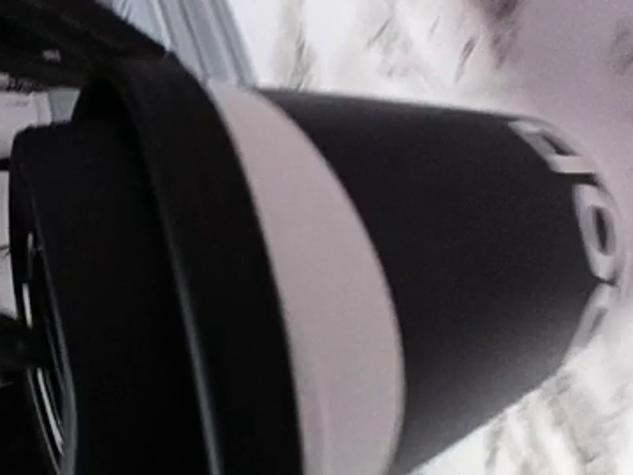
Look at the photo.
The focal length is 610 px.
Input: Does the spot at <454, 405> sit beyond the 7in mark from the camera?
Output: No.
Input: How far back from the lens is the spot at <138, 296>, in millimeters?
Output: I'd say 67mm.
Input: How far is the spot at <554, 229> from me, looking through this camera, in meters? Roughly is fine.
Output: Roughly 0.11m from the viewpoint.
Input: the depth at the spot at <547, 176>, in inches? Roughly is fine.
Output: 5in or so.
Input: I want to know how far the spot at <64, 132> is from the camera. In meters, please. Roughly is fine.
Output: Estimated at 0.08m.
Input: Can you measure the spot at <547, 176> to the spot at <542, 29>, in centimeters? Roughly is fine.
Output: Close to 5cm.
